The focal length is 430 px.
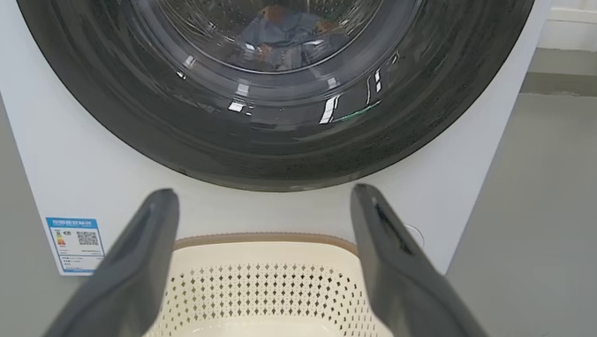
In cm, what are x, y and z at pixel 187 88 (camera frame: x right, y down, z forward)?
(-11.1, -7.9, 41.7)

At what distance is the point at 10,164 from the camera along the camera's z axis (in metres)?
0.74

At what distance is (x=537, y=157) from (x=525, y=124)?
147 mm

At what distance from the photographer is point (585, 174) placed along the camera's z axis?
2.966 feet

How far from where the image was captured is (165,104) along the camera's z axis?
410mm

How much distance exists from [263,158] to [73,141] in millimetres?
207

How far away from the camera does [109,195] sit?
502mm

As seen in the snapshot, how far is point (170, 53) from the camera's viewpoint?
0.41 metres

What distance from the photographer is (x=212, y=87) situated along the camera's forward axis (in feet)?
1.42

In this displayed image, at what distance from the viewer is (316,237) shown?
0.55m

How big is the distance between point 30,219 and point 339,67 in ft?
1.77

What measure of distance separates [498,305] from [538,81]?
2.584 ft

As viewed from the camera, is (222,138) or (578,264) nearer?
(222,138)

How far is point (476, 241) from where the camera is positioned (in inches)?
28.45

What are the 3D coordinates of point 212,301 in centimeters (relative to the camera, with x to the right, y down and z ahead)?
(-11.2, 17.0, 56.8)

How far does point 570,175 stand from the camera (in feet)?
2.93

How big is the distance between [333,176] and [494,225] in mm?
423

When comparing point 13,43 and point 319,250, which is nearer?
point 13,43

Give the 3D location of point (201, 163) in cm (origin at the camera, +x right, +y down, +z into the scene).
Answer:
(-10.1, -0.5, 44.6)

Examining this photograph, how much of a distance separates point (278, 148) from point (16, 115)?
0.901ft
